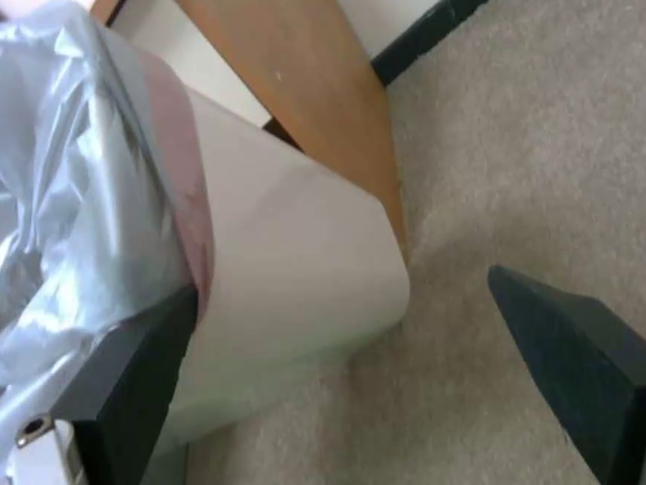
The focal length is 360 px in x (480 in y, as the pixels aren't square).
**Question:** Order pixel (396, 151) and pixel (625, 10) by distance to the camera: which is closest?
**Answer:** pixel (625, 10)

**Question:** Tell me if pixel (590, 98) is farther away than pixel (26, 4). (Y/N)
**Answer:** N

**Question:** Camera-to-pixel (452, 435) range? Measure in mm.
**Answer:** 432 mm

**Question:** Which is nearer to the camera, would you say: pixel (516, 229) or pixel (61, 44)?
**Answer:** pixel (61, 44)

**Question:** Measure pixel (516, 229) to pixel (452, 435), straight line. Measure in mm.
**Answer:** 218 mm

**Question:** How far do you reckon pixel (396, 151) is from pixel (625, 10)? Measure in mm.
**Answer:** 342 mm

